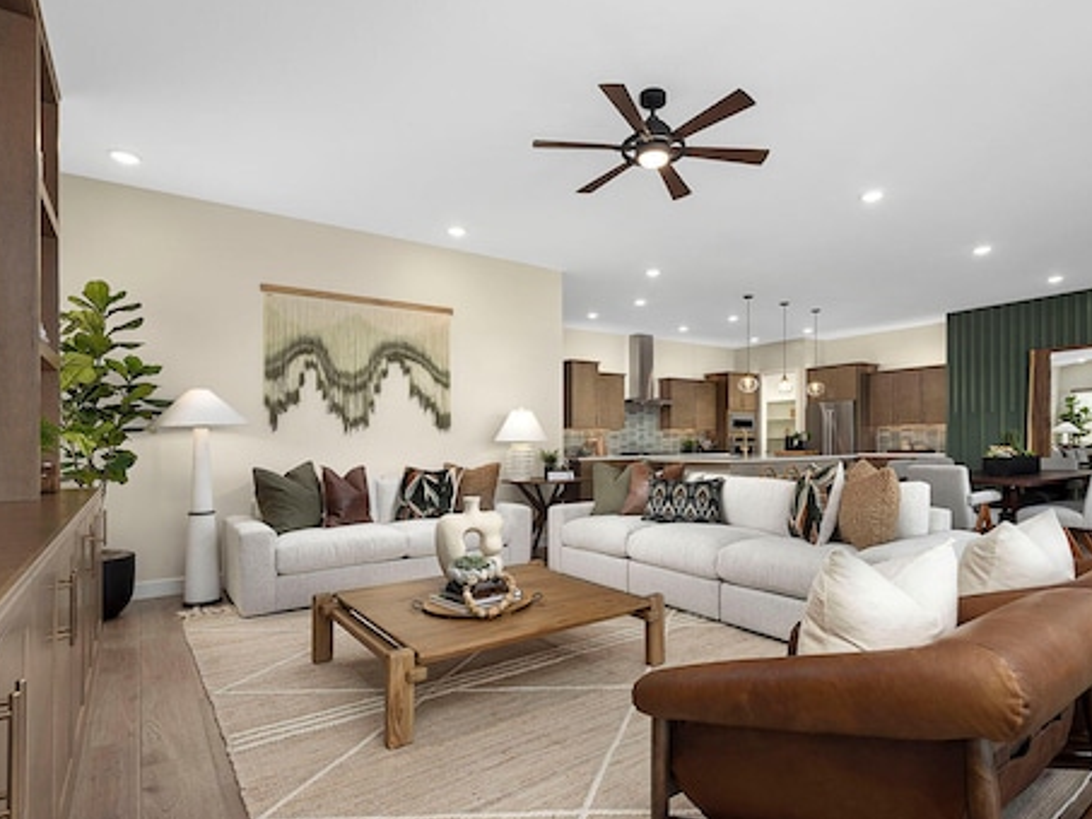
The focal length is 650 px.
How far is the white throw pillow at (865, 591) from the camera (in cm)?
130.0
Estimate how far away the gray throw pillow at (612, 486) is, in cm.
488.3
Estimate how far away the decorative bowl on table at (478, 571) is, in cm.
273.6
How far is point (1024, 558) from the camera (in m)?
1.703
